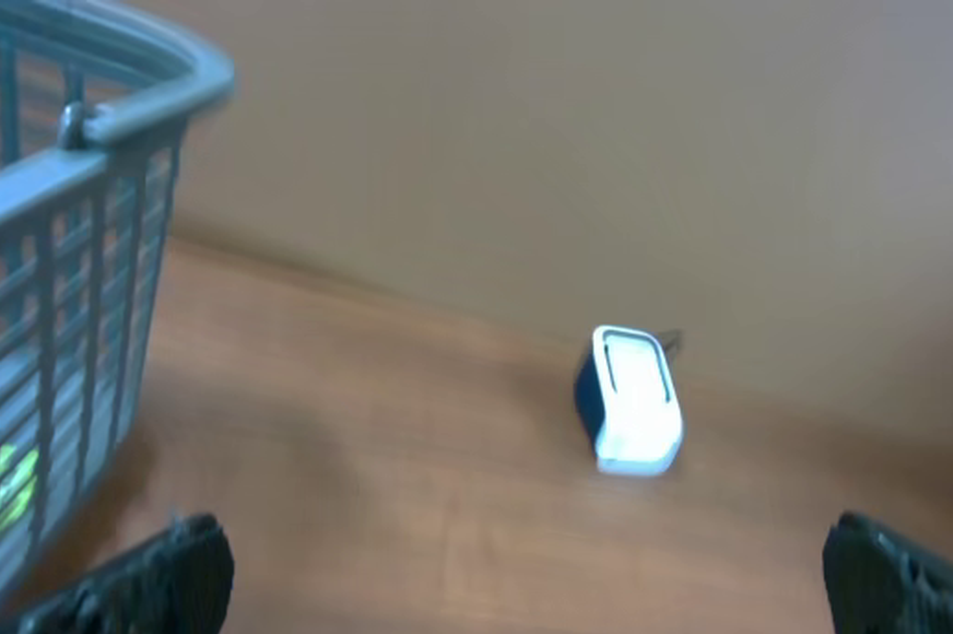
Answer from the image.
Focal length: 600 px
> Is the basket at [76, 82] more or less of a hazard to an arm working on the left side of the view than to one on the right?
more
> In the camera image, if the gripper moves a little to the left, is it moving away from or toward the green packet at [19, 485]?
toward
